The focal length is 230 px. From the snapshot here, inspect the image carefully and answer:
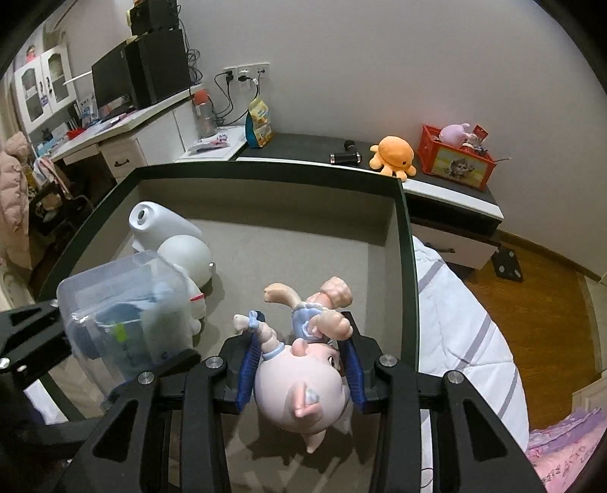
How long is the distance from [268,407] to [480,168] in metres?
1.096

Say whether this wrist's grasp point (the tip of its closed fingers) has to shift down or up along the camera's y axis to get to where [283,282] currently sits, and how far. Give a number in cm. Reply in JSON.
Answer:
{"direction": "up", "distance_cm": 2.0}

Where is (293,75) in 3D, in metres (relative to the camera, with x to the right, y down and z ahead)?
(-0.024, -0.839, 0.817)

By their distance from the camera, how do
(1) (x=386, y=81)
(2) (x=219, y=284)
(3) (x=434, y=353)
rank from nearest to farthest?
1. (3) (x=434, y=353)
2. (2) (x=219, y=284)
3. (1) (x=386, y=81)

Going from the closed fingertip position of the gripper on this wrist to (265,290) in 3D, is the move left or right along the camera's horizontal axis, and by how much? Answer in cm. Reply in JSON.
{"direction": "left", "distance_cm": 1.9}

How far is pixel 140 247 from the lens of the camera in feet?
0.509

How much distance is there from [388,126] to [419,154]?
0.197 meters

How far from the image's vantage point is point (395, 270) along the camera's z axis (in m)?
0.143

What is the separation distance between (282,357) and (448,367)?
0.413 feet

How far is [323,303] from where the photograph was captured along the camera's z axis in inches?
4.21

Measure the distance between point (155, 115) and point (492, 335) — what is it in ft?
3.792

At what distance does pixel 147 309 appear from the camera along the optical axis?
9.4 centimetres

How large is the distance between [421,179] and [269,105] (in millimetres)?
788

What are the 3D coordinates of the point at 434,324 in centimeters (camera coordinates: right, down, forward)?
(10.1, 4.7, 14.9)

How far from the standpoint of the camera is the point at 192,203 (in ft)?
0.727

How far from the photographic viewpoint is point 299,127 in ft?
3.388

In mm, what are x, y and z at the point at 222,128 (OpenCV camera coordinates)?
(-400, -695, 1050)

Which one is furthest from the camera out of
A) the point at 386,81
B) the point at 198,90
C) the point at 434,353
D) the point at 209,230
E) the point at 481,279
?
the point at 481,279

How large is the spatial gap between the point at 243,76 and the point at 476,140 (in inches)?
44.42

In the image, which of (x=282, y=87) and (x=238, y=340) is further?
(x=282, y=87)

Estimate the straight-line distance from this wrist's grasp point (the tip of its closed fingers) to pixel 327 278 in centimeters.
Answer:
5.7

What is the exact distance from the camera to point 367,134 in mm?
972

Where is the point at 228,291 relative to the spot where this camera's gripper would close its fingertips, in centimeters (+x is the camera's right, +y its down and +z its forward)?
(-5.4, -1.2, 4.3)

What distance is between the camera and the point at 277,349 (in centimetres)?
8.6

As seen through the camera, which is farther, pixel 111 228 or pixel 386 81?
pixel 386 81

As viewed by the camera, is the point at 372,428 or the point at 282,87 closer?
the point at 372,428

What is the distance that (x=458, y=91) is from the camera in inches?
25.21
